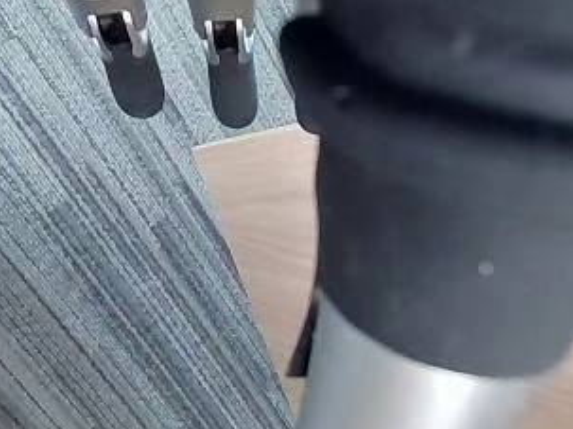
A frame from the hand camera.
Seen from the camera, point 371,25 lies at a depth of 5 cm.
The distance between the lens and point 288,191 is 48 cm.
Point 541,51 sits 5 cm from the camera.
